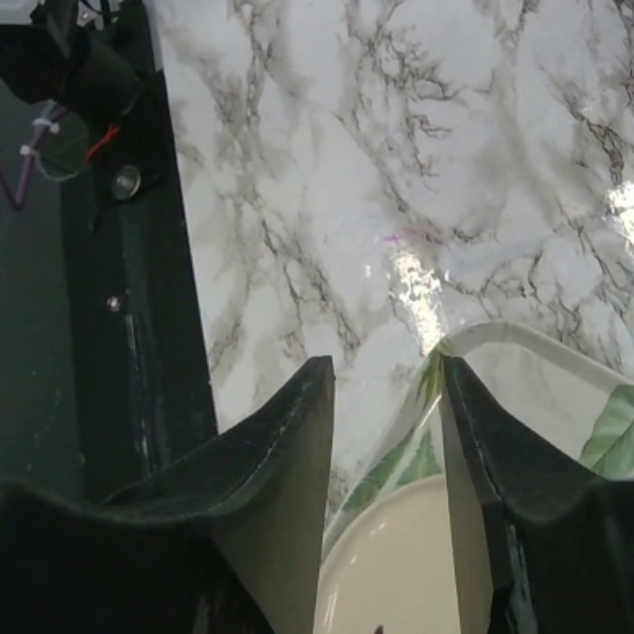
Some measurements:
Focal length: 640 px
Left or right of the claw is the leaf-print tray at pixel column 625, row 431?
right
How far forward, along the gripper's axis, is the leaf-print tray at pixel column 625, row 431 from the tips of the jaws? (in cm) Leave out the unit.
7.7
